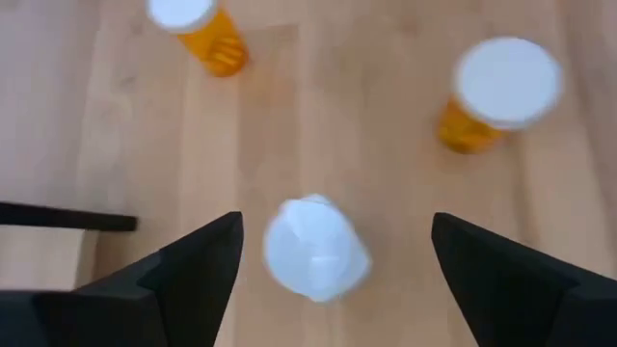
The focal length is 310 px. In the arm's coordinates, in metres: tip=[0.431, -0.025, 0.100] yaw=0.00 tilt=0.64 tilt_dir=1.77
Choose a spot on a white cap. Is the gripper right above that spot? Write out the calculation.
White cap: at (315, 248)
Spot straight below the gripper: (342, 236)
Gap right in the picture ~ -0.012 m
Gap up in the picture ~ -0.005 m
Picture right, in the arm's axes = (cos(yaw), sin(yaw)) = (cos(0.00), sin(0.00)) = (1.000, 0.000)
Picture up, in the arm's axes = (-sin(yaw), cos(yaw)) = (0.000, 1.000)
Move = gap right * picture right + gap up * picture up = -0.012 * (1.000, 0.000) + (-0.005) * (0.000, 1.000) = (-0.012, -0.005) m
Goal = tip + move = (0.431, -0.025) + (-0.012, -0.005) = (0.419, -0.030) m
Distance to move = sqrt((-0.012)**2 + (-0.005)**2) = 0.013 m
Lined up (within 0.02 m)? 0.013 < 0.02, so yes
